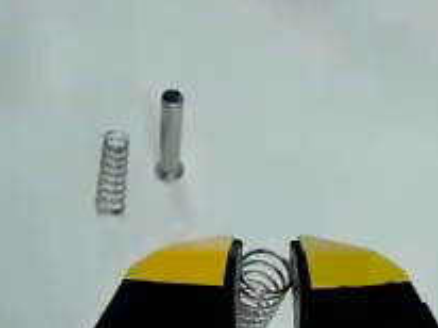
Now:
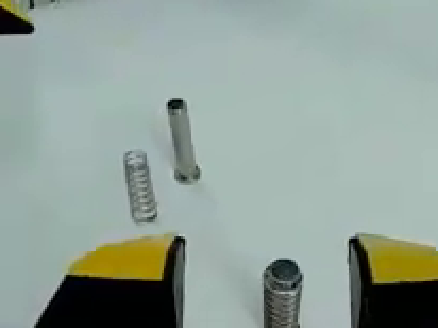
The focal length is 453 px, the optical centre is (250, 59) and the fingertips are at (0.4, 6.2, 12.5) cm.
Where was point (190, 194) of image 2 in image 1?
[167, 193]
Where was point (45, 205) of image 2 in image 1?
[8, 167]
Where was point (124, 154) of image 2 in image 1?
[106, 133]
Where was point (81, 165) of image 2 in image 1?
[59, 127]
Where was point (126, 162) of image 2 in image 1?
[106, 142]
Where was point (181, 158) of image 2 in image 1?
[166, 153]
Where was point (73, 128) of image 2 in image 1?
[61, 86]
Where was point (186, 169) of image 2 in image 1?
[168, 165]
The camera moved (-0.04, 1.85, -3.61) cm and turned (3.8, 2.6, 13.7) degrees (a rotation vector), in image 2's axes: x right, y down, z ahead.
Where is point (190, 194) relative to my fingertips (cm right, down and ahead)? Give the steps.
In image 1: (167, 193)
Lens distortion: small
With the camera's turn undone = (167, 193) rotated by (-3.8, -2.6, -13.7) degrees = (183, 246)
Shift in y = 246 − 194 = 52 px
Pixels from centre = 246 − 59 = 187 px
Depth = (focal length × move down − pixels from centre × move ahead) ÷ shift = (453 × 1.85 − 187 × (-3.61)) ÷ 52 = (838.05 − (-675.07)) ÷ 52 = 1513.12 ÷ 52 = 29.1 cm
Right of the camera ≈ -4.0 cm
Down from the camera ≈ 9.0 cm
From the fingertips = (right, down, depth) − fingertips = (-4.0, 9.0, 29.1) − (0.4, 6.2, 12.5) = (-4.4, 2.8, 16.6) cm
Between the fingers? no
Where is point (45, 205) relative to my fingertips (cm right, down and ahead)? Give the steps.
In image 1: (8, 167)
Lens distortion: large, but it has little effect on this depth
With the camera's turn undone = (8, 167) rotated by (-3.8, -2.6, -13.7) degrees = (13, 262)
Shift in y = 262 − 205 = 57 px
Pixels from centre = 262 − 59 = 203 px
Depth = (focal length × move down − pixels from centre × move ahead) ÷ shift = (453 × 1.85 − 203 × (-3.61)) ÷ 57 = (838.05 − (-732.83)) ÷ 57 = 1570.88 ÷ 57 = 27.6 cm
Right of the camera ≈ -14.1 cm
Down from the camera ≈ 10.0 cm
From the fingertips = (right, down, depth) − fingertips = (-14.1, 10.0, 27.6) − (0.4, 6.2, 12.5) = (-14.5, 3.8, 15.1) cm
Between the fingers? no
